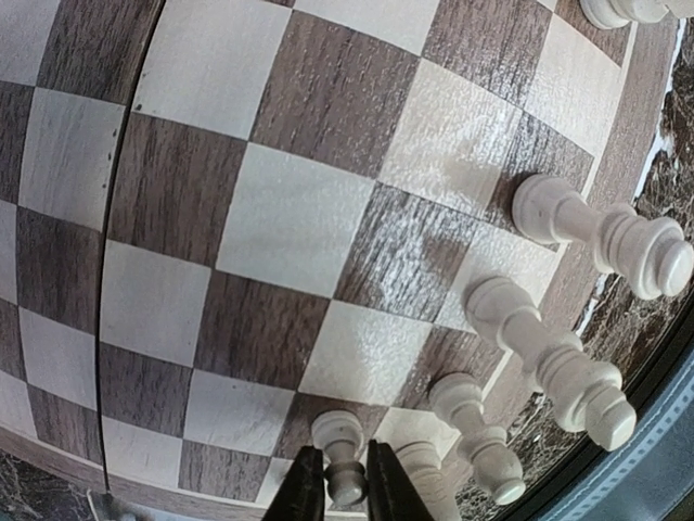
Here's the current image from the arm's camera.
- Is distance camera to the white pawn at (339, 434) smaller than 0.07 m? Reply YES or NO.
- NO
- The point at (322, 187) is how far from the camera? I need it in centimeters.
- 8.1 cm
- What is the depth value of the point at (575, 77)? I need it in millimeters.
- 78 mm
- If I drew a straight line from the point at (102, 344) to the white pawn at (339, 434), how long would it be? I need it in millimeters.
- 72 mm
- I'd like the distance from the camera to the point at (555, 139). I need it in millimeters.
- 84 mm
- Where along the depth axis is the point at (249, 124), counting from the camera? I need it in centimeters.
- 7.4 cm
